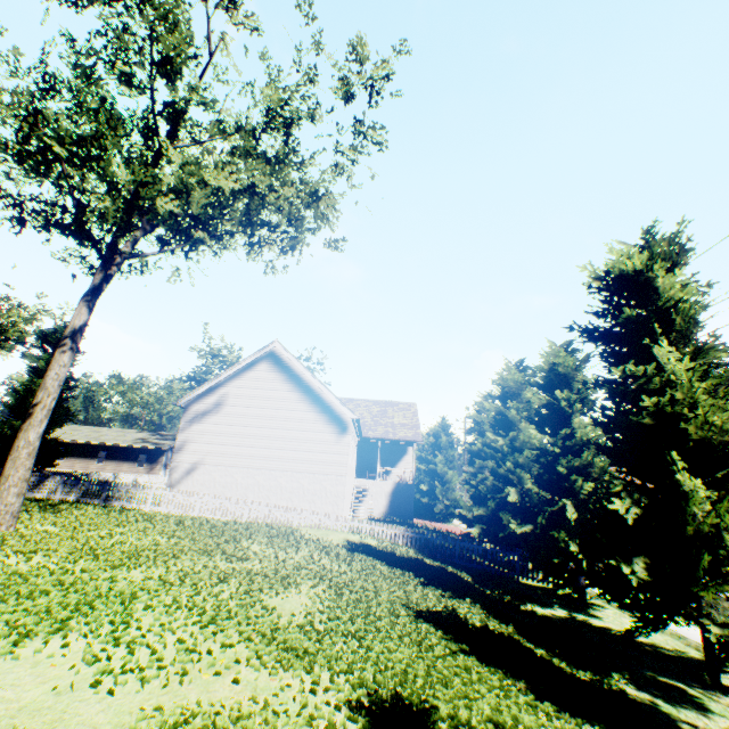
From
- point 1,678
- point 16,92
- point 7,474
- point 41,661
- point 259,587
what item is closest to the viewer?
point 1,678

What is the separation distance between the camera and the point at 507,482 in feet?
66.4

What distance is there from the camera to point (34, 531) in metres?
11.4

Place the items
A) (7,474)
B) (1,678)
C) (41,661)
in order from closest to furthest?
1. (1,678)
2. (41,661)
3. (7,474)

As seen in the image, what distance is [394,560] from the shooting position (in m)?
13.9

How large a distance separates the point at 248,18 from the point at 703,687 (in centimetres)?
2455

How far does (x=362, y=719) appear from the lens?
15.0ft

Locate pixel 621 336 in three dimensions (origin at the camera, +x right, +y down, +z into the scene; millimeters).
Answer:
(7559, -821, 10727)

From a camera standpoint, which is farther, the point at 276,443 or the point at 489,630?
the point at 276,443

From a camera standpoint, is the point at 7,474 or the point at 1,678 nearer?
the point at 1,678

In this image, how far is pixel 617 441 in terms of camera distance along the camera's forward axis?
10094 millimetres

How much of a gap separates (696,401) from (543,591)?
424 inches

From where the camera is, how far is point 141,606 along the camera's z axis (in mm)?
6695

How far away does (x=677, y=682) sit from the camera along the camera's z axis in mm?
8344

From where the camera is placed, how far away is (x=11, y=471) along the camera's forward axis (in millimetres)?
11562

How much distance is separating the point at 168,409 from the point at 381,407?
56911mm

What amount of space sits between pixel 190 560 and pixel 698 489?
41.5ft

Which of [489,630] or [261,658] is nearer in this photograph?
[261,658]

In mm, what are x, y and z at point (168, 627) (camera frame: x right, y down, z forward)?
(-3213, 4294, 5961)

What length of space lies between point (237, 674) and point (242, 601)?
241 cm

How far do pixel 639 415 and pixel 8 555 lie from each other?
1615cm

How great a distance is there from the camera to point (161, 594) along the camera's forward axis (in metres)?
7.24

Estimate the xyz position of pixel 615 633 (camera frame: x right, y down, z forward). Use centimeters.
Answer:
(767, 822, 1112)
